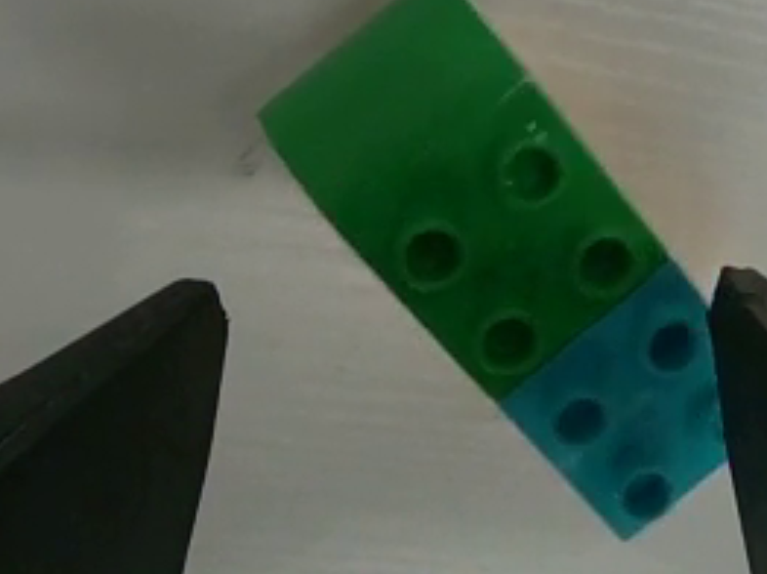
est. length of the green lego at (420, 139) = 1.9 in
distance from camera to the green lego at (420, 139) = 5.7 in
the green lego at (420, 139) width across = 1.2 in
